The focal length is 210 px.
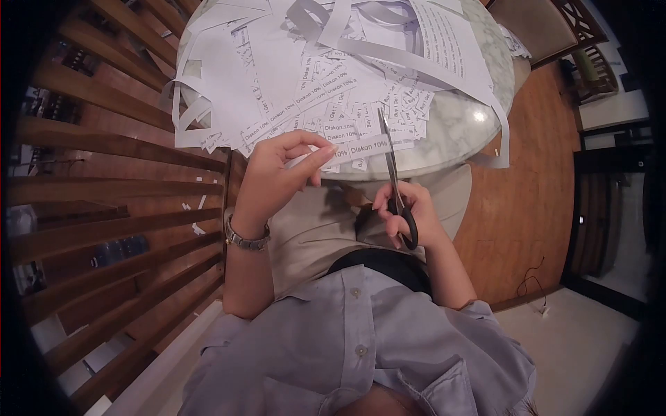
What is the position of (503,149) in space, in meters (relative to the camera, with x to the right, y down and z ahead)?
(0.311, -0.104, 0.290)

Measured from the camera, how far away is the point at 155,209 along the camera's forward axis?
1032mm

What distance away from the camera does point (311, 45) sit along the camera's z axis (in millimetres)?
236

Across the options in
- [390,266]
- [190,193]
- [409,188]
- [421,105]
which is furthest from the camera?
[190,193]

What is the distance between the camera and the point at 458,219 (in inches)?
14.59

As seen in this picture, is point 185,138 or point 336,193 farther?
point 336,193

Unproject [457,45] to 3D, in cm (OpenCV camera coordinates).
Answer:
(19.3, -25.1, 22.0)

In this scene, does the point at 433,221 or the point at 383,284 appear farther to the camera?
the point at 383,284

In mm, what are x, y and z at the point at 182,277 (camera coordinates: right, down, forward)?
(-544, 256, 588)

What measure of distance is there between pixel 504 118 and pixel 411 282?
1.043 ft

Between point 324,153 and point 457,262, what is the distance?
221 millimetres

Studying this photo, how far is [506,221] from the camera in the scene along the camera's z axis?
3.247ft

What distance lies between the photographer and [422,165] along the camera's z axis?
0.26 meters

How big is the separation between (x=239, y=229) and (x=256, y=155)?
0.235 feet

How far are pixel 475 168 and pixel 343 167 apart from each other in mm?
1035

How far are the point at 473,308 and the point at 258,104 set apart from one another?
16.31 inches

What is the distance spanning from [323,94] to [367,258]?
24.0cm

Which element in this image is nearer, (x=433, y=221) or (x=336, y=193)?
(x=433, y=221)

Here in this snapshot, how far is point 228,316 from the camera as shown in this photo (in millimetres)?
229

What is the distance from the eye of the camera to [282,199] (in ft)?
0.62

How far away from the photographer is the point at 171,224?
0.55m

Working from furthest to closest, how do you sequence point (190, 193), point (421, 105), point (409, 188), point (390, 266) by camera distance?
point (190, 193), point (390, 266), point (421, 105), point (409, 188)

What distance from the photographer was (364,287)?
24.4 cm
